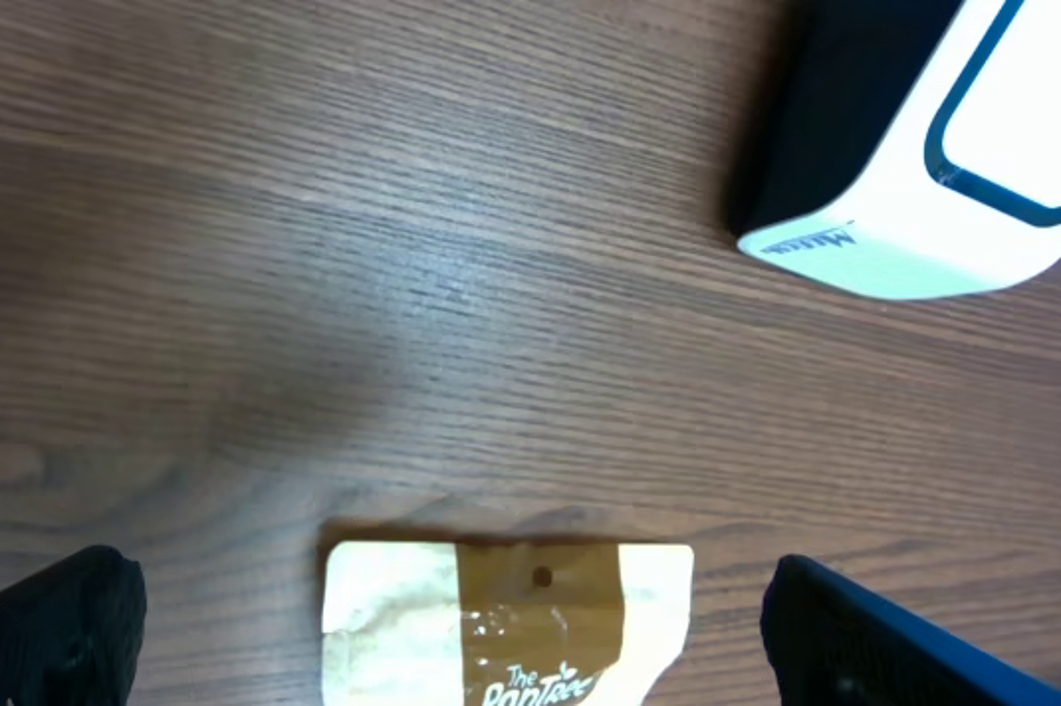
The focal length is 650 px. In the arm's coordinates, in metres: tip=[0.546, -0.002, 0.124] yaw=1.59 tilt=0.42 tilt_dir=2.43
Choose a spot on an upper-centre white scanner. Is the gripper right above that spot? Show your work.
Upper-centre white scanner: at (919, 161)
Going straight down, the gripper lands at: (333, 404)
Offset right in the image ≈ 0.157 m
Offset up in the image ≈ 0.077 m
Image right, in the arm's axes = (cos(yaw), sin(yaw)) = (cos(1.59), sin(1.59)) = (-0.019, 1.000)
Image up, in the arm's axes = (-sin(yaw), cos(yaw)) = (-1.000, -0.019)
Move = offset right * image right + offset up * image up = 0.157 * (-0.019, 1.000) + 0.077 * (-1.000, -0.019) = (-0.080, 0.156) m
Goal = tip + move = (0.546, -0.002) + (-0.080, 0.156) = (0.466, 0.154) m
Distance to move = sqrt((-0.080)^2 + 0.156^2) = 0.175 m
Lined up (within 0.02 m)? 0.175 >= 0.02, so no
